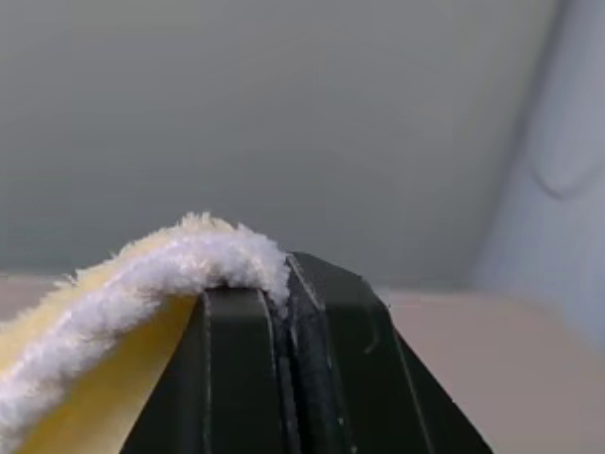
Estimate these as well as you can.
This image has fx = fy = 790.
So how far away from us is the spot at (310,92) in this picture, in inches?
33.5 inches or so.
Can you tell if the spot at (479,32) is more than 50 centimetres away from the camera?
Yes.
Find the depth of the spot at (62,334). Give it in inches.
About 3.6 inches.
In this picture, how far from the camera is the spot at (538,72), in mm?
Estimated at 919 millimetres.
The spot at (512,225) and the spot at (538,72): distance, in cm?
Just about 17.6 centimetres.
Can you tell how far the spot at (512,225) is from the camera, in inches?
Its depth is about 37.9 inches.
